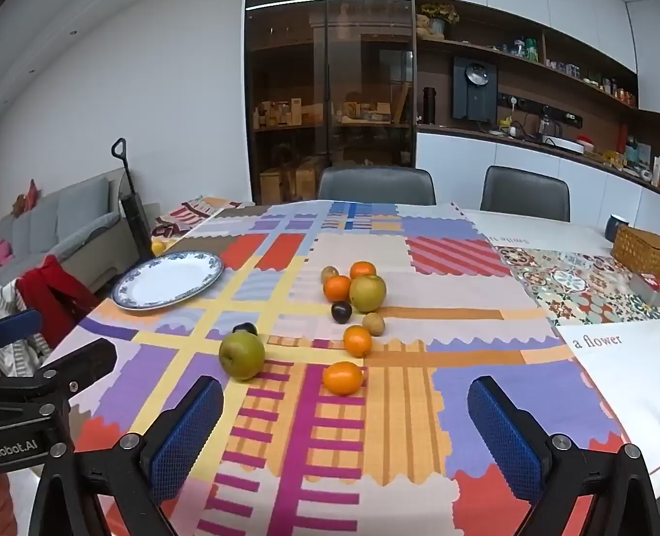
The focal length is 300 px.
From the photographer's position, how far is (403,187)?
2.931 ft

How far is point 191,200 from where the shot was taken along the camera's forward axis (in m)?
1.756

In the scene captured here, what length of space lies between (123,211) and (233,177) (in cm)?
92.1

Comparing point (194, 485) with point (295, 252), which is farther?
point (295, 252)

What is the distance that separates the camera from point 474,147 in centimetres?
117.2

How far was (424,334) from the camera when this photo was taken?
34.0 centimetres

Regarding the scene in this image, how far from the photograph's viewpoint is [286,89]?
1385 millimetres

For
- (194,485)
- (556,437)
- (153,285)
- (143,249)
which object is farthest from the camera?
(143,249)

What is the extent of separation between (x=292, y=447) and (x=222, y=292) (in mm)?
287

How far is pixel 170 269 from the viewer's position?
1.712ft

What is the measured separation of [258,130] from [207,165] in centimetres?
57.1

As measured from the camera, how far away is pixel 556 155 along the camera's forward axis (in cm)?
109.5

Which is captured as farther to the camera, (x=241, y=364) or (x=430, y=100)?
(x=430, y=100)

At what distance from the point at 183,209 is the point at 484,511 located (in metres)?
1.902

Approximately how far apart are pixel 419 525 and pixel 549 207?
3.647ft

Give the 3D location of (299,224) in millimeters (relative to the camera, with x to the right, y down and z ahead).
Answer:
(-74, -104, 713)

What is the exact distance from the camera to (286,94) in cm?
140.0

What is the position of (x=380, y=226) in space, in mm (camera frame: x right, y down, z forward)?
(117, -97, 683)

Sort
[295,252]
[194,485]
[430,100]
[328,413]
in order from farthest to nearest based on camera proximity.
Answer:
1. [430,100]
2. [295,252]
3. [328,413]
4. [194,485]

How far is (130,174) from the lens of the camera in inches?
71.84

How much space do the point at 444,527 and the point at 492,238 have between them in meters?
0.622

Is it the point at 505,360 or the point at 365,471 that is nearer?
the point at 365,471

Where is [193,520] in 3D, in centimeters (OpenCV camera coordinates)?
(-10.9, 18.8, 14.7)
